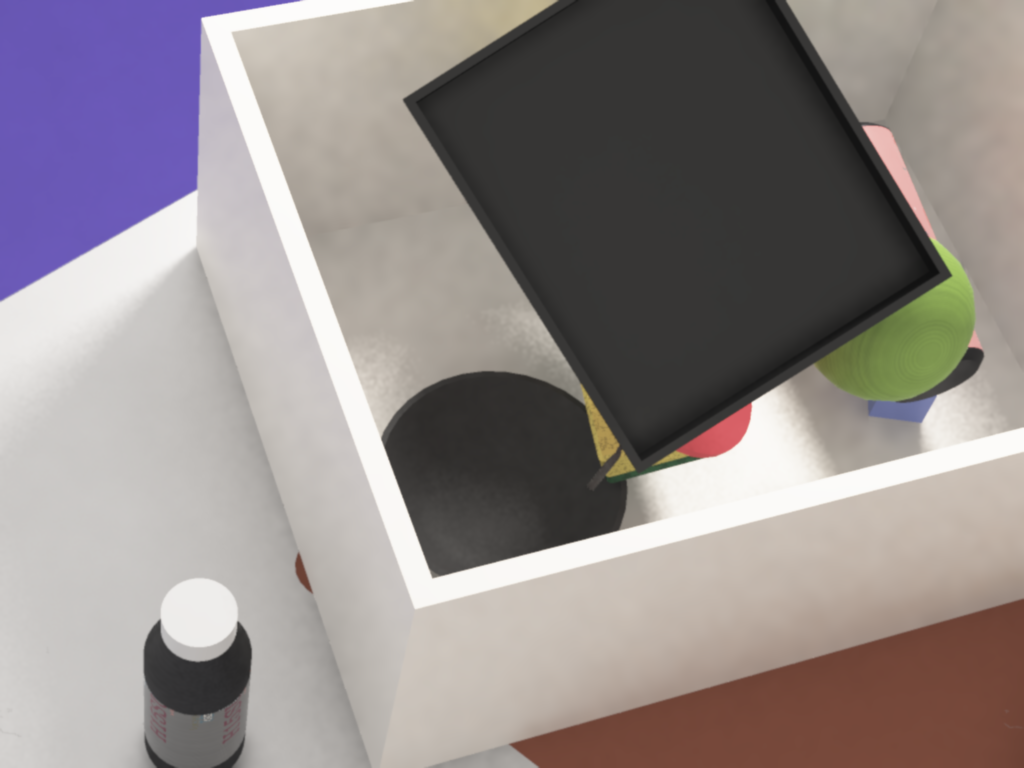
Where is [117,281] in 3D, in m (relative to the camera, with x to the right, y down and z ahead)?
(-0.197, -0.051, 1.067)

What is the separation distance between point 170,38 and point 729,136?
132.2 centimetres

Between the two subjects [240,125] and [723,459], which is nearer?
[240,125]

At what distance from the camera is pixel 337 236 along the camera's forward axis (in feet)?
3.597

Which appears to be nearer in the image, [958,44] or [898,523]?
[898,523]

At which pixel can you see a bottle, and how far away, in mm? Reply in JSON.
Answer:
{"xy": [196, 679], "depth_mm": 853}

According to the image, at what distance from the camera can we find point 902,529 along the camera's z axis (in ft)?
2.975

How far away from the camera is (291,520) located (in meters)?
1.001

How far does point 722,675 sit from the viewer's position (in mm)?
984

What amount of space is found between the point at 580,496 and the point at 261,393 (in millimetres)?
159

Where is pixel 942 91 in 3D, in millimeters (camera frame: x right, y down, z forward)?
(226, -154, 1125)

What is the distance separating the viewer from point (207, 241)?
105.1cm

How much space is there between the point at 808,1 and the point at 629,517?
0.275 metres

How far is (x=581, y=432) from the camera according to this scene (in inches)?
40.39

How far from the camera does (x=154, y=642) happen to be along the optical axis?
2.821 ft

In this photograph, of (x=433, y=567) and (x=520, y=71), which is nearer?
(x=520, y=71)

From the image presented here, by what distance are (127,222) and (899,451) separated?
1.101m

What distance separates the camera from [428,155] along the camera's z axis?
1071 mm
